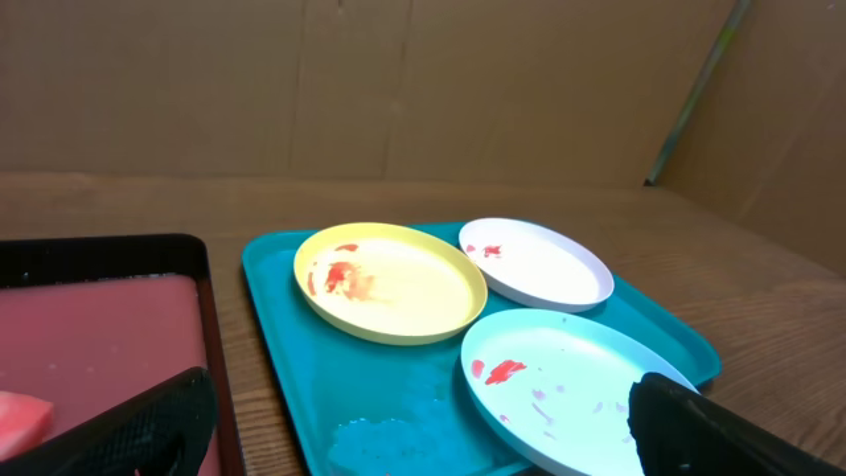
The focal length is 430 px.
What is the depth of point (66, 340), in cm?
28.7
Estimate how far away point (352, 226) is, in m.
0.47
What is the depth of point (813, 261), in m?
0.72
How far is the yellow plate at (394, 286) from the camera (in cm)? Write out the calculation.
Actual size ≈ 18.2 cm
Opposite edges: (295, 263), (483, 305)
Apparent size = √((483 - 295)² + (305 - 263)²) = 193 px
Depth = focal length × actual size / apparent size = 430 × 18.2 / 193 = 40.5 cm
